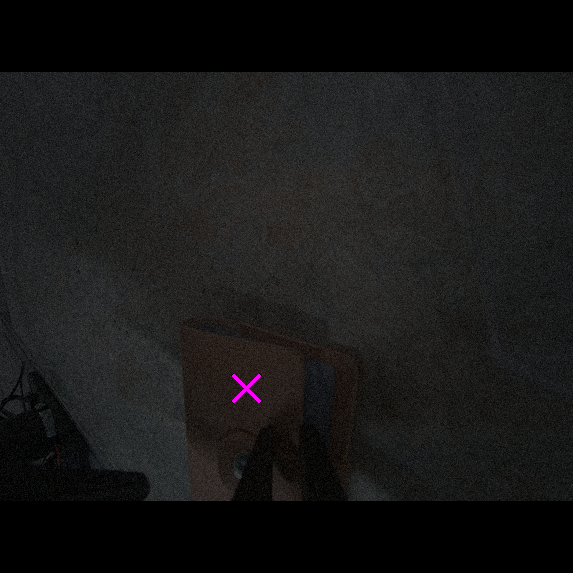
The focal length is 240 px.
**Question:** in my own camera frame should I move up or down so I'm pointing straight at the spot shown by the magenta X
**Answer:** Up.

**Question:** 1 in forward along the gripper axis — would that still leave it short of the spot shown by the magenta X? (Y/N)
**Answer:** N.

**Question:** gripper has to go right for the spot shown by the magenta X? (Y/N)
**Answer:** N.

